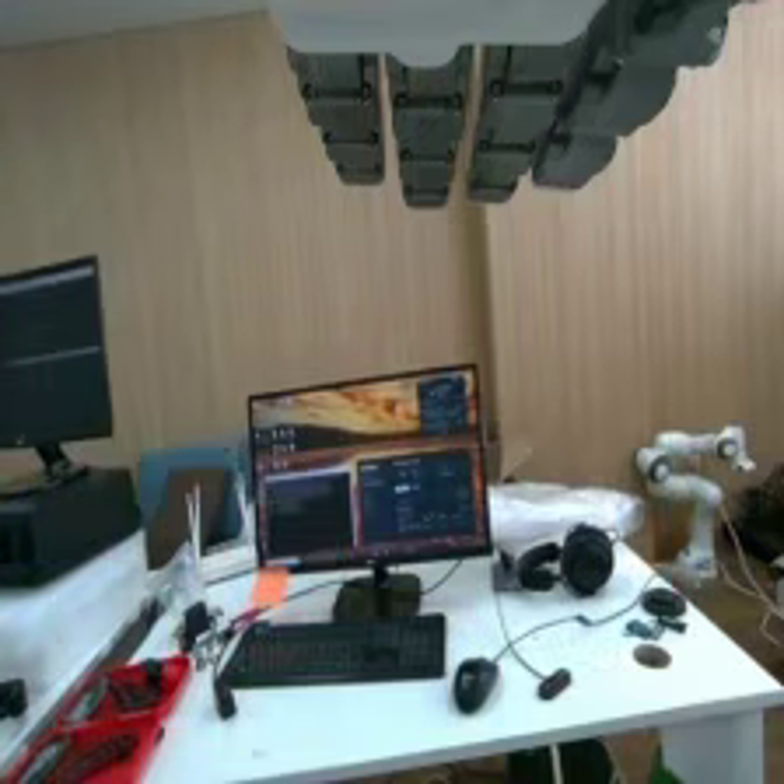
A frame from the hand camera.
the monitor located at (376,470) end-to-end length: 51.9 cm
